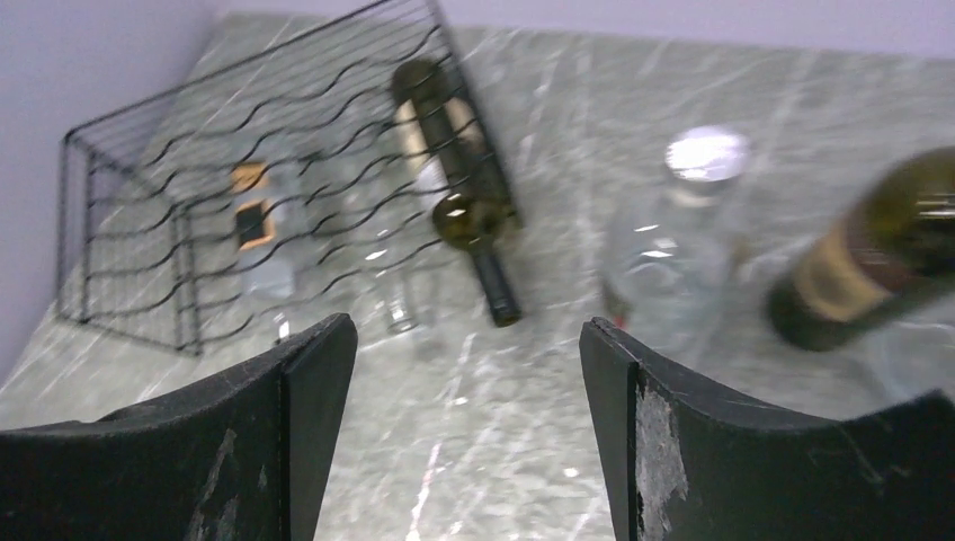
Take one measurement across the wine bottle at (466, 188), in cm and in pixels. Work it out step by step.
Real size ≈ 5.7 cm
Edges: (433, 207), (486, 178)
Size in the image = √((486 - 433)² + (207 - 178)²) = 60 px
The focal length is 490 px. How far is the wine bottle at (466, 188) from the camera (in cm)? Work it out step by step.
Depth = focal length × real size / size in the image = 490 × 5.7 / 60 = 46.5 cm
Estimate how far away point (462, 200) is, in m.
0.439
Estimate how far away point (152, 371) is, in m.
0.513
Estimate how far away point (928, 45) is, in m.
0.482
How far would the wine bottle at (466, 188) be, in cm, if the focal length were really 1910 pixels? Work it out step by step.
Depth = focal length × real size / size in the image = 1910 × 5.7 / 60 = 181.4 cm
